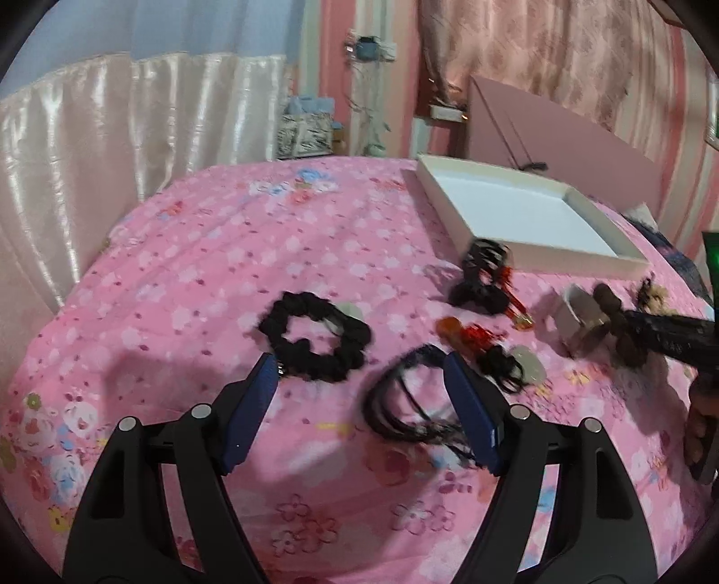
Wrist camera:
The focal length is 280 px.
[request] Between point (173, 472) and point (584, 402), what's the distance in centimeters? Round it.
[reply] 25 cm
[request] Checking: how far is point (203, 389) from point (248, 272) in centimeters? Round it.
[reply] 10 cm
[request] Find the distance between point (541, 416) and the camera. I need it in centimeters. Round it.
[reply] 13 cm
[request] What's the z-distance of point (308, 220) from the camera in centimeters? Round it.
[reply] 27 cm
